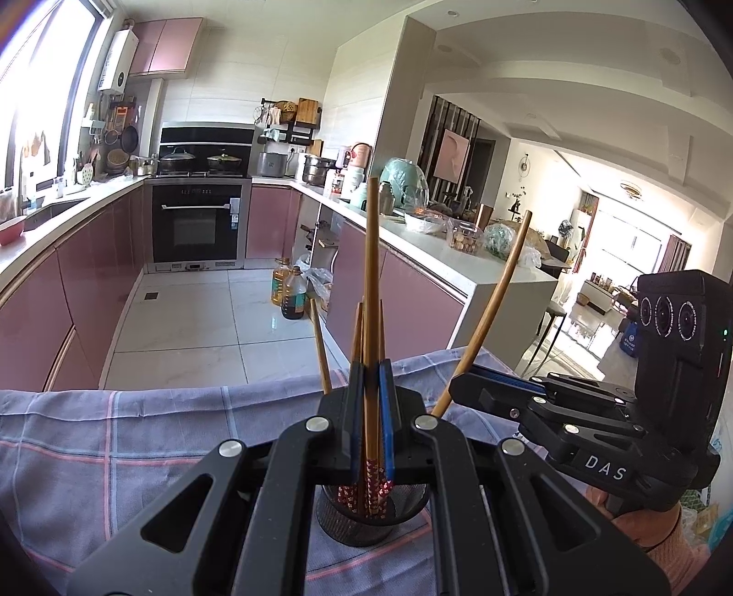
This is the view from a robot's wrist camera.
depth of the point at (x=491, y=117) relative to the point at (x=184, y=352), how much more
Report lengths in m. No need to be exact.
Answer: 2.0
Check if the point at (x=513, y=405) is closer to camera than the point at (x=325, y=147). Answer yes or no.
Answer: yes
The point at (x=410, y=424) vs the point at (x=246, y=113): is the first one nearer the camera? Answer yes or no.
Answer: yes
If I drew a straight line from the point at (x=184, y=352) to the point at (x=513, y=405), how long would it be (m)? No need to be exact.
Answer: 1.6
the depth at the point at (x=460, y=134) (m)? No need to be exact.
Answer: 3.4
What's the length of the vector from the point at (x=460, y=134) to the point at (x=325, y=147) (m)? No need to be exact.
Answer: 2.2
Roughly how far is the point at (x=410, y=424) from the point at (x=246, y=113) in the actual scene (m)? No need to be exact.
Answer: 2.9
